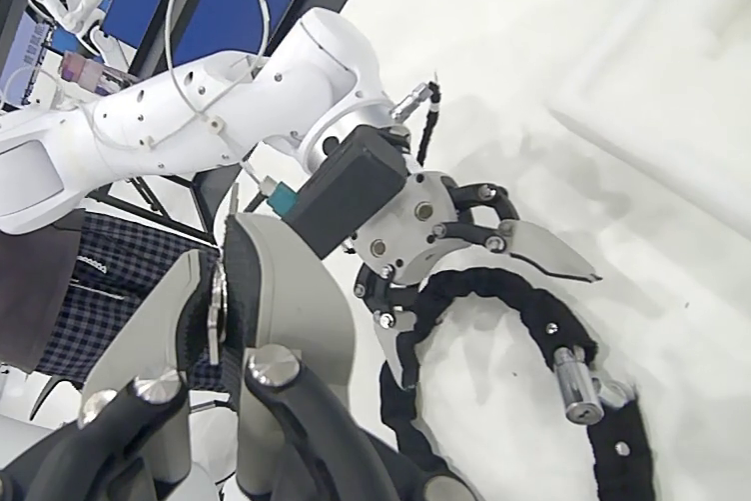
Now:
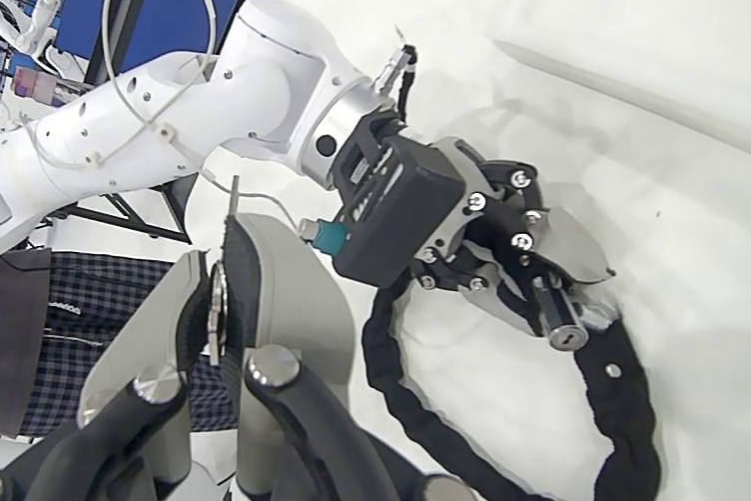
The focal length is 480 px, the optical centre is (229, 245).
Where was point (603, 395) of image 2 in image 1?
[609, 470]
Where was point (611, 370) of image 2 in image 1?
[620, 448]
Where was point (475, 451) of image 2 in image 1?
[477, 500]
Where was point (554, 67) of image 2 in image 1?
[606, 144]
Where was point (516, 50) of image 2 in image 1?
[571, 122]
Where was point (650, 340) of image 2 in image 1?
[662, 423]
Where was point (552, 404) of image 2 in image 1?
[559, 468]
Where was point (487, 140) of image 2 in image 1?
[529, 201]
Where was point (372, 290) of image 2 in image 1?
[394, 327]
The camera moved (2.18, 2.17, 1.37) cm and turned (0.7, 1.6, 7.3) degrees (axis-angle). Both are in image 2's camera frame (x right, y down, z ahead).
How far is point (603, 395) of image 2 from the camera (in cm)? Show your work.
In image 1: (609, 470)
Lens distortion: too large to triangulate
Depth by eye ~ 24.6 cm
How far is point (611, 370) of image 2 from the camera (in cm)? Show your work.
In image 1: (620, 448)
Lens distortion: too large to triangulate
Depth by eye ~ 24.8 cm
